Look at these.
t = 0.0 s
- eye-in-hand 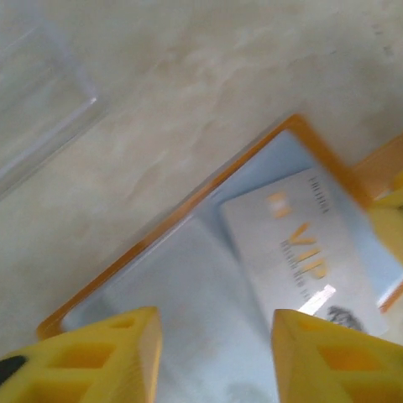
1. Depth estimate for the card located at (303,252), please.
approx. 0.162 meters
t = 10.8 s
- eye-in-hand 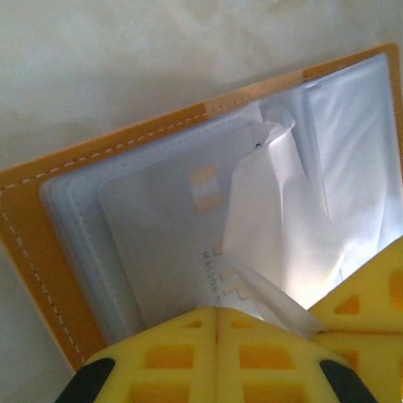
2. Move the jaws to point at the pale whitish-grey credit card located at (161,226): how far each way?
0.014 meters to the left; 0.030 meters up
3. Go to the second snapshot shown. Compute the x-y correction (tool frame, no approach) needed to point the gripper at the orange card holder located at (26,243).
0.041 meters to the left; 0.033 meters up
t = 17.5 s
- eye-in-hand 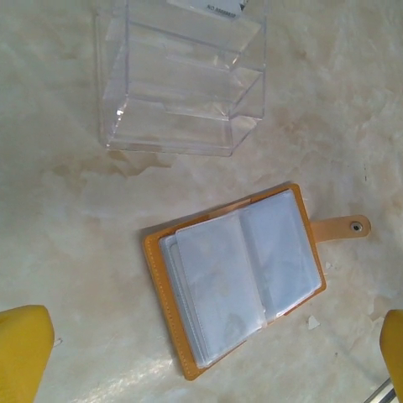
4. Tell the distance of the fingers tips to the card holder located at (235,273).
approx. 0.160 meters
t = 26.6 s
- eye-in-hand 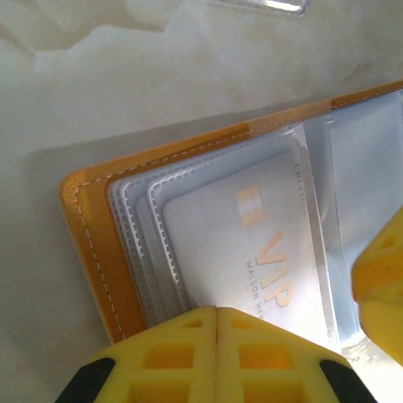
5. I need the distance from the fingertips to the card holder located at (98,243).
approx. 0.040 meters
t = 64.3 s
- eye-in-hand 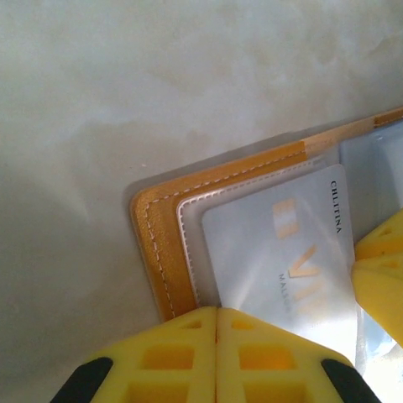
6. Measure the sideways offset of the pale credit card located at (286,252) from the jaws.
0.021 meters to the right
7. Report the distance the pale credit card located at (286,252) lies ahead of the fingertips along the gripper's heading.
approx. 0.014 meters
